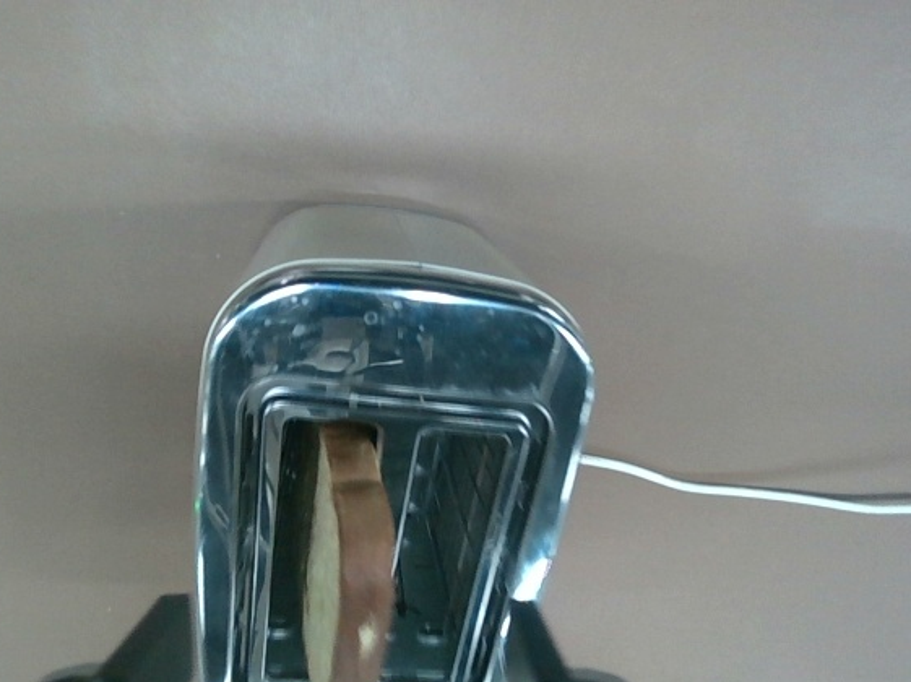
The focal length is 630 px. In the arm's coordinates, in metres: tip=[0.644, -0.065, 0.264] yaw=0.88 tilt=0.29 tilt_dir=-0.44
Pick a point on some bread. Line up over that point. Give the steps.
Bread: at (349, 585)
Going straight down, the gripper lands at: (349, 508)
Offset right in the image: about -0.001 m
Offset up in the image: about -0.019 m
Image right, in the arm's axes = (cos(yaw), sin(yaw)) = (cos(0.88), sin(0.88)) = (0.637, 0.771)
Image up, in the arm's axes = (-sin(yaw), cos(yaw)) = (-0.771, 0.637)
Move = offset right * image right + offset up * image up = -0.001 * (0.637, 0.771) + (-0.019) * (-0.771, 0.637) = (0.014, -0.013) m
Target = tip + move = (0.644, -0.065) + (0.014, -0.013) = (0.658, -0.078) m
Distance to move = sqrt(0.014^2 + (-0.013)^2) = 0.019 m
Lined up already (within 0.02 m)? 0.019 < 0.02, so yes
